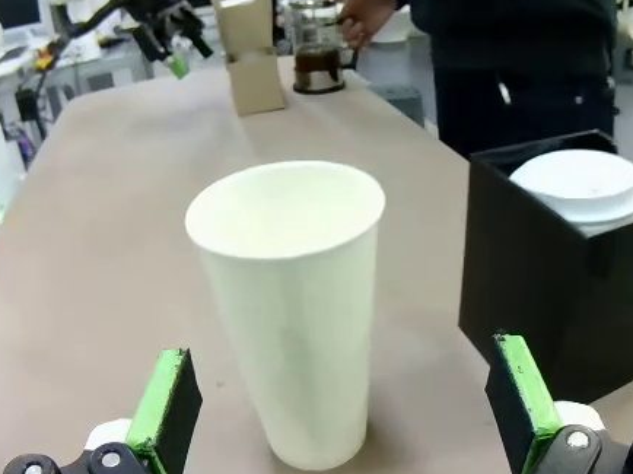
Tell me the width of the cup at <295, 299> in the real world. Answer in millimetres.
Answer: approximately 73 millimetres
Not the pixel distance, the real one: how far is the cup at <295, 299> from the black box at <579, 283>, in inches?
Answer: approximately 5.6 inches
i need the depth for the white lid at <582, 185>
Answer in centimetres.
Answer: approximately 27.1 centimetres
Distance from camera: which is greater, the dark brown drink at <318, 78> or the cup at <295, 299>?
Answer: the dark brown drink
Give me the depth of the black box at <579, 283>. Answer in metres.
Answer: approximately 0.245 metres
